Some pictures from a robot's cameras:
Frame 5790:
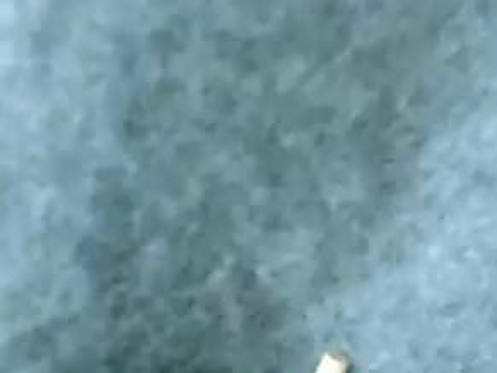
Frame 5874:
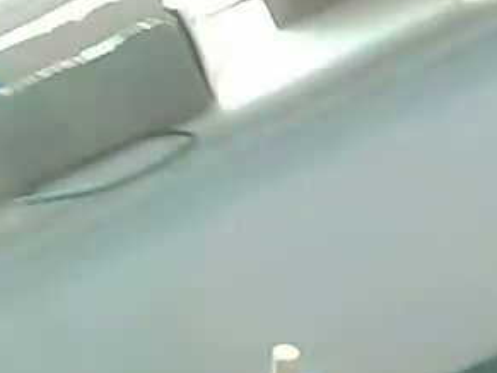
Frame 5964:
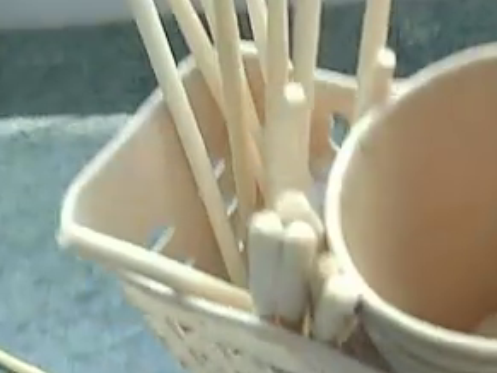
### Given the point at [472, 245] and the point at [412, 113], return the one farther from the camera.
The point at [472, 245] is further.

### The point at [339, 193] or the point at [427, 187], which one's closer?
The point at [339, 193] is closer to the camera.

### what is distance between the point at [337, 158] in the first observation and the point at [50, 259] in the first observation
Just about 4.3 cm.

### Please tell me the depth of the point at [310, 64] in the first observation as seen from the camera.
Approximately 10.1 cm.

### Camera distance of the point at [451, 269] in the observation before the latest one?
It's roughly 51.4 cm from the lens.

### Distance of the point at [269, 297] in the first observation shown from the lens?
Roughly 11.0 cm from the viewpoint.

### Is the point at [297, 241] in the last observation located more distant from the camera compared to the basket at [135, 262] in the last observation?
No.

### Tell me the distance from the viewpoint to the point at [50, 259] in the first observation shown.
Maybe 11.2 cm.

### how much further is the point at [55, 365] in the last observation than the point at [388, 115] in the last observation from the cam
My estimate is 20.3 cm.

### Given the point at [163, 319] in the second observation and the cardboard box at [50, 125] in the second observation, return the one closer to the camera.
the cardboard box at [50, 125] in the second observation

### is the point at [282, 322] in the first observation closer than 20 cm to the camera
Yes.

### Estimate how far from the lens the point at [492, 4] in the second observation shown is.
Roughly 40.4 cm.

